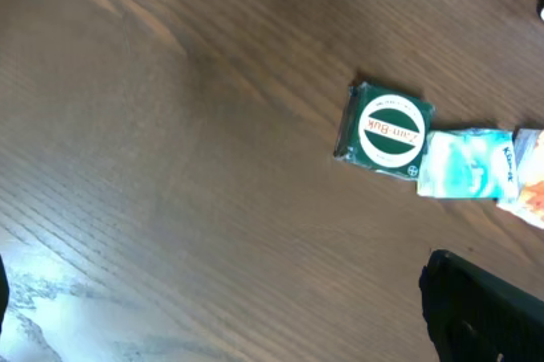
In real life, the teal packet seen at <467, 170> is about 0.076 m long.
The real-world width of the green packet seen at <385, 123> is close to 0.065 m.
To grasp the teal packet seen at <467, 170>, the gripper must open about 0.053 m.
The straight-line distance between the green packet seen at <385, 123> and the teal packet seen at <467, 170> is 0.075 m.
